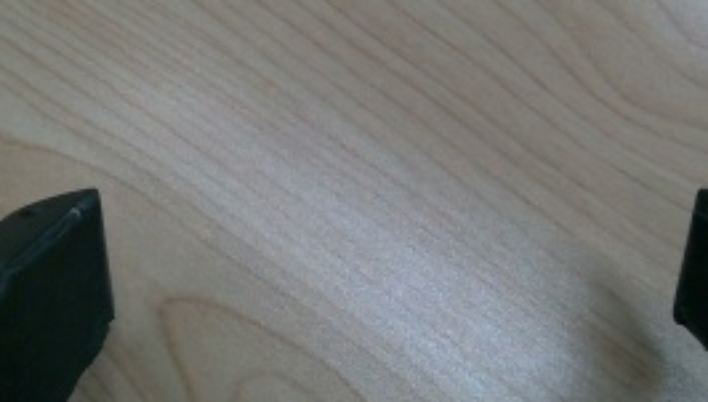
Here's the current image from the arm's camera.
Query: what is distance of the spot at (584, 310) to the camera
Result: 10.8cm from the camera.
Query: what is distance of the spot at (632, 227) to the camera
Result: 11.5cm from the camera.
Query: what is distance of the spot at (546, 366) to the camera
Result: 10.4cm from the camera.
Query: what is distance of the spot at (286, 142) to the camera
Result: 12.0cm from the camera.
